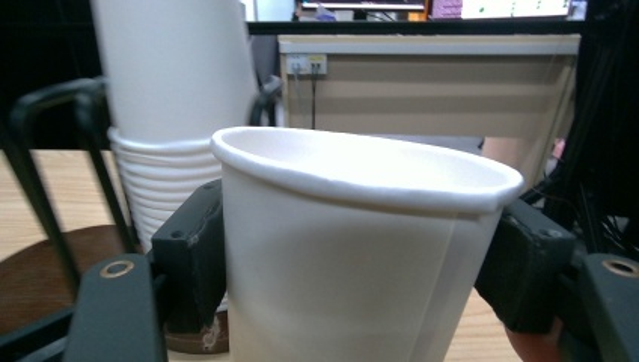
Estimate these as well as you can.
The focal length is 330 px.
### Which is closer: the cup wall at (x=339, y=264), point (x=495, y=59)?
cup wall at (x=339, y=264)

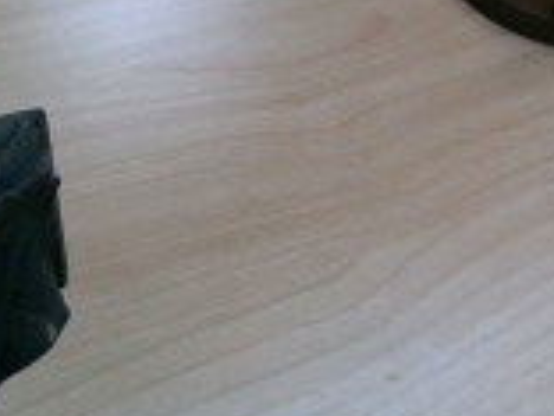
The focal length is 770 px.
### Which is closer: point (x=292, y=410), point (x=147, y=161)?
point (x=292, y=410)

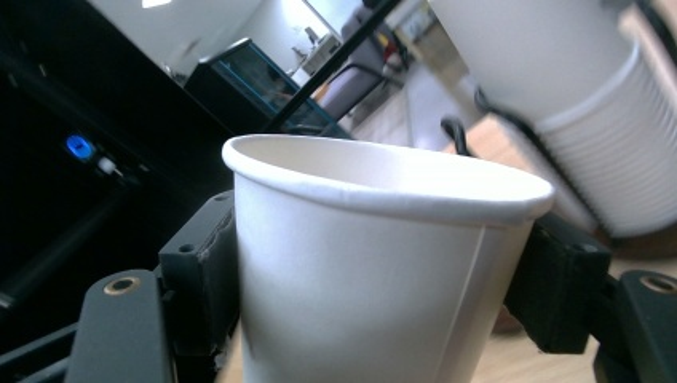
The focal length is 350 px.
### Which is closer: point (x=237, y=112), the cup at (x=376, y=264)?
cup at (x=376, y=264)

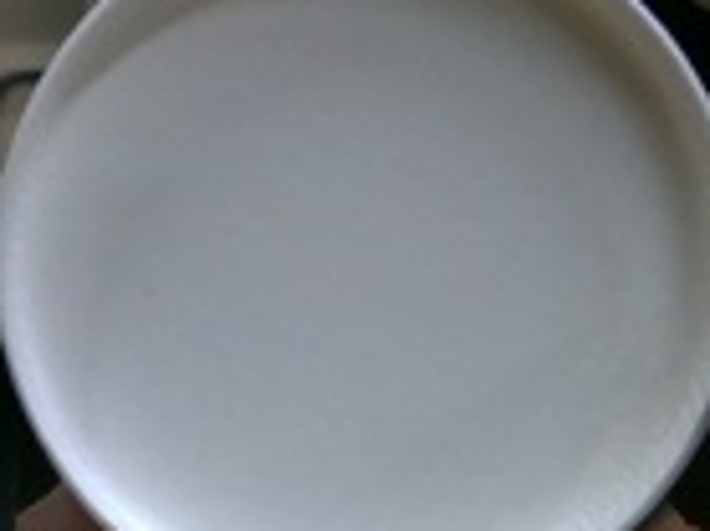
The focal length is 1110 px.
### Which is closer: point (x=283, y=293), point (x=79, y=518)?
point (x=283, y=293)

